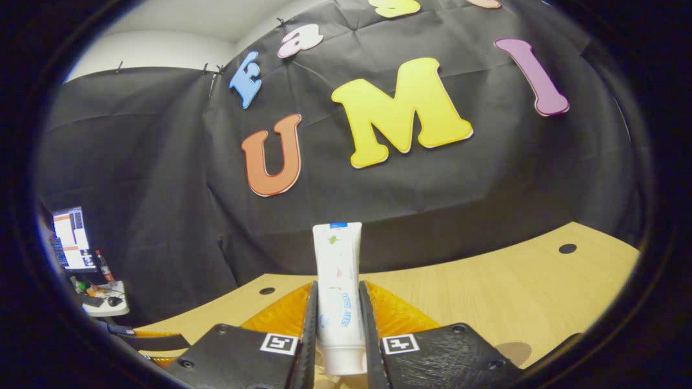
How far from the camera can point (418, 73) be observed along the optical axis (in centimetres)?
49.3

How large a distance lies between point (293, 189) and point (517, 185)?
695 millimetres

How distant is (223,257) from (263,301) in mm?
622

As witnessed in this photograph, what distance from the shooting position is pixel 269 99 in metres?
0.758

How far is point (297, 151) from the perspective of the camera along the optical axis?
27.28 inches

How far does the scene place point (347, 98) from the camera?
0.605m

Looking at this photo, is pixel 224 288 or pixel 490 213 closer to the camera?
pixel 490 213

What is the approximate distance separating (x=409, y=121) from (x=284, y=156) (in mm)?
452

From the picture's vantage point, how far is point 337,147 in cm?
63.2

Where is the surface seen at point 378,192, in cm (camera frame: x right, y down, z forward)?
(9.2, -0.6, 58.0)

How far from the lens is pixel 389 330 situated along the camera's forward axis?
0.072m

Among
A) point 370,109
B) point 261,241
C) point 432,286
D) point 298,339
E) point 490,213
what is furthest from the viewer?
point 261,241

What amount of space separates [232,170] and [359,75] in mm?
711

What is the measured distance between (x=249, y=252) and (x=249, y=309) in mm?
445

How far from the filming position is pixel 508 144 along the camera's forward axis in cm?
39.2

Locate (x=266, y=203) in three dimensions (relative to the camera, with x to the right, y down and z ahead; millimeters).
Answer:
(-308, 41, 758)

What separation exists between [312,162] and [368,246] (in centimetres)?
35.5

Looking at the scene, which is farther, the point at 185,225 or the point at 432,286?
the point at 185,225

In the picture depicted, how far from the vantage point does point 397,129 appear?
0.548 metres

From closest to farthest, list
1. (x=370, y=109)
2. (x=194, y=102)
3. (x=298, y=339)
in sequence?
(x=298, y=339), (x=370, y=109), (x=194, y=102)

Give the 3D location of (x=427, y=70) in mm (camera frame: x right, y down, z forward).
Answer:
(246, -420, 480)

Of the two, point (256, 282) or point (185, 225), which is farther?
point (185, 225)

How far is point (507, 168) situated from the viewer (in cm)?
40.4
